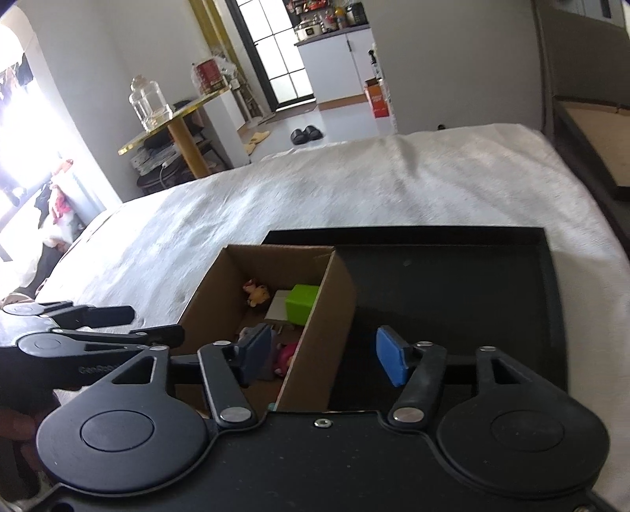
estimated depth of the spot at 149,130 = 0.82 m
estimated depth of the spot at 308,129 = 2.03 m
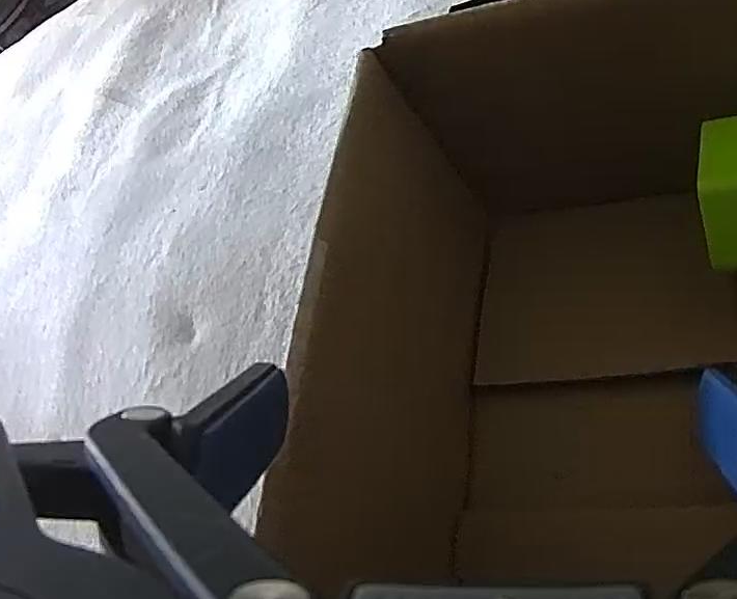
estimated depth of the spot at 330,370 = 0.19 m
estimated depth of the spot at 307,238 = 0.35 m
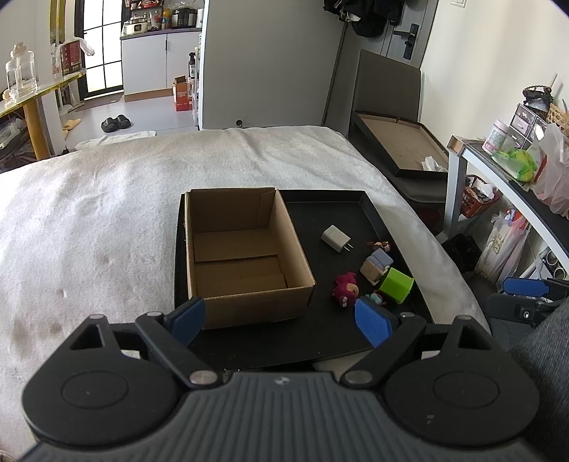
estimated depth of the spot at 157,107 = 2.06 m
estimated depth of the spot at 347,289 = 0.39 m
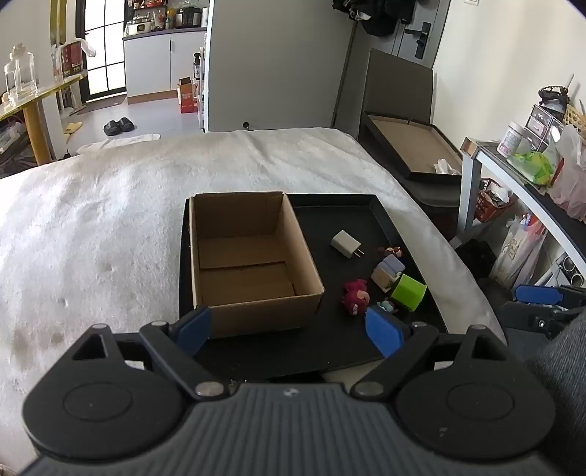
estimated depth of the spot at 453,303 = 0.43 m
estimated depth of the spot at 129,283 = 0.37 m
